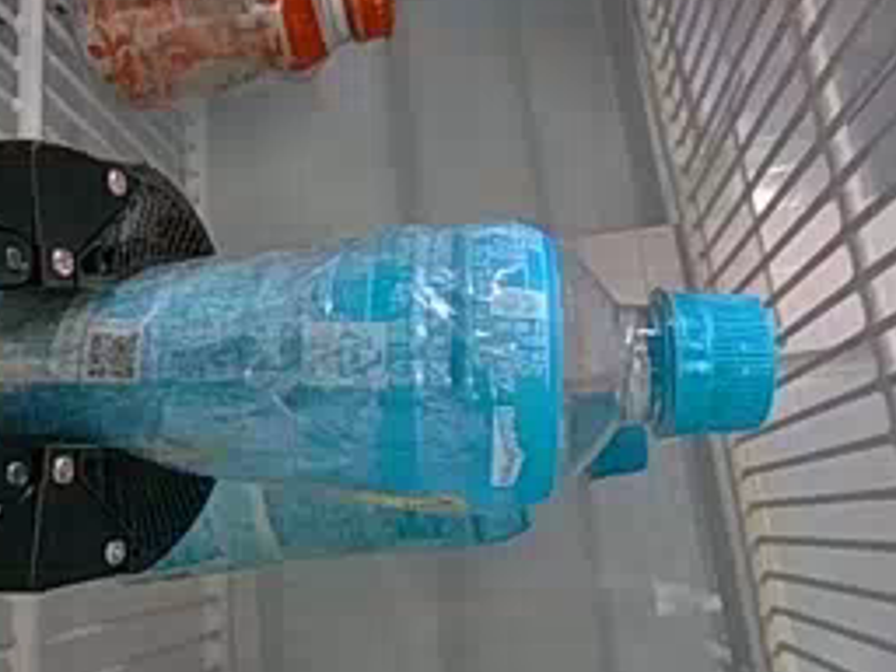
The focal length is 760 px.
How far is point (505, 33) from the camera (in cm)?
47.3
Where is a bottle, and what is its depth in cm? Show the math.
Pixel: (204, 15)
Opposite edges: (82, 26), (393, 26)
Size in pixels = 393 - 82 = 311 px
Actual size: about 12.7 cm
Depth = focal length * actual size / size in pixels = 760 * 12.7 / 311 = 31.0 cm
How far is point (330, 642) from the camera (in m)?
0.405
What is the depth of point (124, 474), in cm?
14.9
